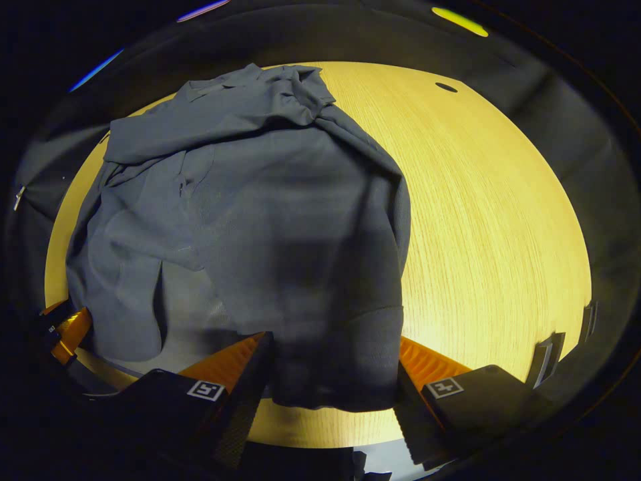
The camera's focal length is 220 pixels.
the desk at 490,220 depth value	17.0 cm
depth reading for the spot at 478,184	18.8 cm
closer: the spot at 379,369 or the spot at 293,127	The spot at 379,369
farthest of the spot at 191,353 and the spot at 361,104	The spot at 361,104
